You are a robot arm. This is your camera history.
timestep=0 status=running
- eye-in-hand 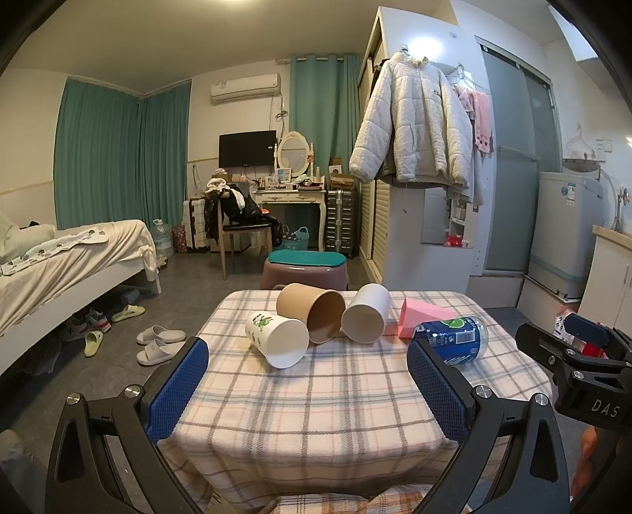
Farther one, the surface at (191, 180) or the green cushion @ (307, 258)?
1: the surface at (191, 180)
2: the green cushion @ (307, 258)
1
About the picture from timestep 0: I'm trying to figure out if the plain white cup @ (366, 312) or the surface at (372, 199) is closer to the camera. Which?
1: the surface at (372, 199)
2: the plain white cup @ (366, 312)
2
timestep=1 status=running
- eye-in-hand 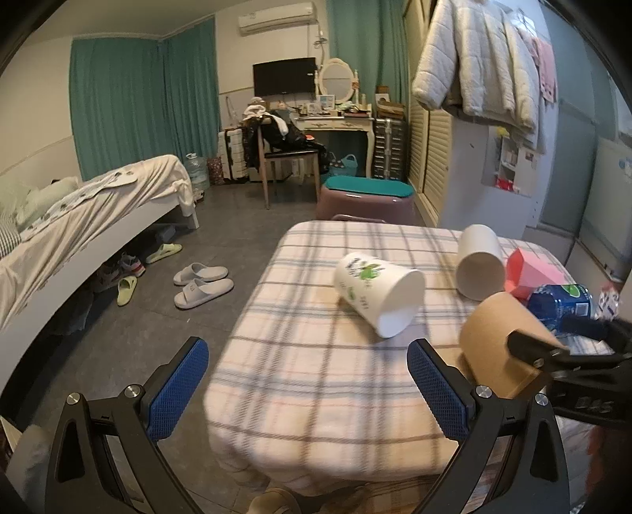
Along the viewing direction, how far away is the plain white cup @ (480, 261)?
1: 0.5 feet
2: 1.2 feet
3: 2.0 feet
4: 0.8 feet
4
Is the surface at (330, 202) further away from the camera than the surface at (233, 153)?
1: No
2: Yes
1
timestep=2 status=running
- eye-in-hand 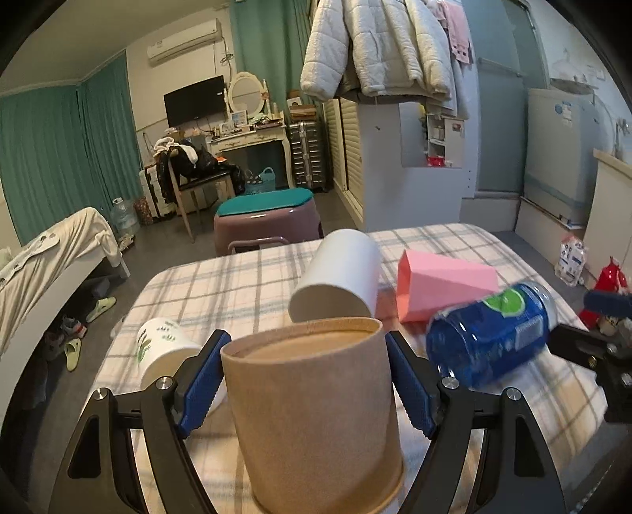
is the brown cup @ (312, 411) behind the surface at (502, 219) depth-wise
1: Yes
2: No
2
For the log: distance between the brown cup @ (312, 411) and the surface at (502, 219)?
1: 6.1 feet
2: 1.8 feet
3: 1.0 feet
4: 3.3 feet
1
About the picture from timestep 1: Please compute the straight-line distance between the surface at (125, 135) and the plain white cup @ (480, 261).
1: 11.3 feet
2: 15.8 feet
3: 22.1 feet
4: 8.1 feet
1
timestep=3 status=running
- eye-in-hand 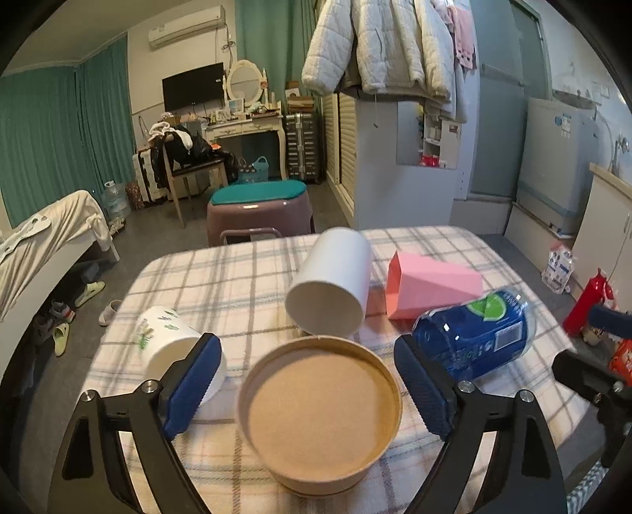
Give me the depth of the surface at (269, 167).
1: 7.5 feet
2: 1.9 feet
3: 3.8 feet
1
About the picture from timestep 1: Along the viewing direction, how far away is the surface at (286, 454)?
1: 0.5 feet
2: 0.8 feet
1
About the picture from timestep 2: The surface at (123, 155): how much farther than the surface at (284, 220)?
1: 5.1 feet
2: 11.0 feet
1
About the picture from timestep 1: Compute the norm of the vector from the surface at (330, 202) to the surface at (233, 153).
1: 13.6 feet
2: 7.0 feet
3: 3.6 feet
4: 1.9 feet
2
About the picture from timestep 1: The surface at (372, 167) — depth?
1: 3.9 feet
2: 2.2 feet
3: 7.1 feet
3
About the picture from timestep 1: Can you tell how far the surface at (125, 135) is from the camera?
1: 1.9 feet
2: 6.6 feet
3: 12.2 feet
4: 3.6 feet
2
